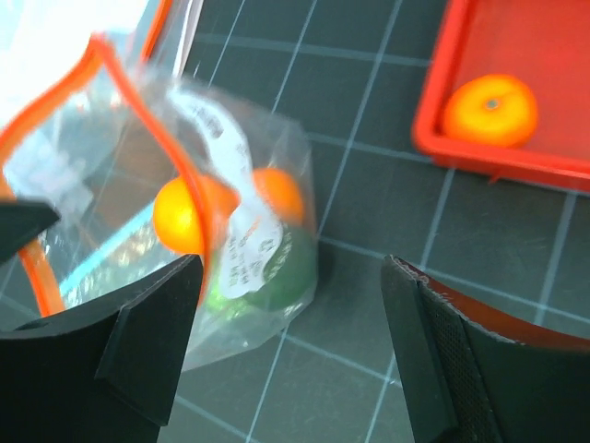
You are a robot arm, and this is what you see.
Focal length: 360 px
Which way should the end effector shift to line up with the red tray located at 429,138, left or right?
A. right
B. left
A
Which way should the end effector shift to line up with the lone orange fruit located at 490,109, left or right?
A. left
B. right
B
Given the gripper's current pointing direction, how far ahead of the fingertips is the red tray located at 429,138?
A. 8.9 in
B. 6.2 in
B
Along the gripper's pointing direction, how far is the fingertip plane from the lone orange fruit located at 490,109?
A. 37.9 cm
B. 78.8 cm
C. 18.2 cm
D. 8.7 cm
C
